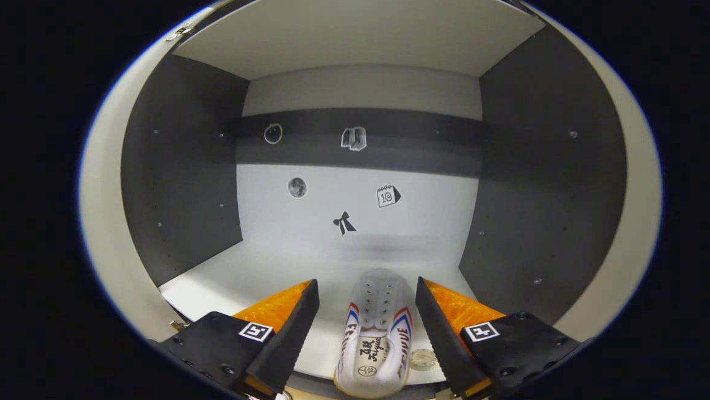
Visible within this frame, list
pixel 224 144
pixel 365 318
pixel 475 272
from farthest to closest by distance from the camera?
pixel 224 144
pixel 475 272
pixel 365 318

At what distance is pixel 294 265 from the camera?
0.344 meters

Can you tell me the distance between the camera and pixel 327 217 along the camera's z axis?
356mm

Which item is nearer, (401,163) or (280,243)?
(401,163)

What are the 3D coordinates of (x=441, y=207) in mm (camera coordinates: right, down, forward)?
(152, 16, 318)

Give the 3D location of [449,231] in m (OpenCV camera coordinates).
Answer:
(0.174, 0.065, 0.324)

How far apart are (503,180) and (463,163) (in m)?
0.094

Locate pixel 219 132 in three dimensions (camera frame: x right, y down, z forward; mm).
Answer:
(-270, -149, 296)

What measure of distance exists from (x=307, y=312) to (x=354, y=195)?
250 millimetres

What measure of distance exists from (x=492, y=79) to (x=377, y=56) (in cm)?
20.3

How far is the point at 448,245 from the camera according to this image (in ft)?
1.083

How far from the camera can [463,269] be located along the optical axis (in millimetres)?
308

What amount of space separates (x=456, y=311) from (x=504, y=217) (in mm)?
188

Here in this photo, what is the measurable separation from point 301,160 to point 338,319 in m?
0.299

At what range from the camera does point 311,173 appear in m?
0.343

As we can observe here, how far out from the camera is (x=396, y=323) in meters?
0.157

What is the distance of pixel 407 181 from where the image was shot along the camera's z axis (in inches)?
12.56

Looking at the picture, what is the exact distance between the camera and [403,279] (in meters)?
0.266

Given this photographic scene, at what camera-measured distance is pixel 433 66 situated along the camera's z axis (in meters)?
0.256

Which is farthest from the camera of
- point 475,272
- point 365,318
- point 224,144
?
point 224,144

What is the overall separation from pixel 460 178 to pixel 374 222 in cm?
17.8

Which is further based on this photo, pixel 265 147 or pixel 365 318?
pixel 265 147

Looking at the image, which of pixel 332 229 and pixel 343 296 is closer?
pixel 343 296
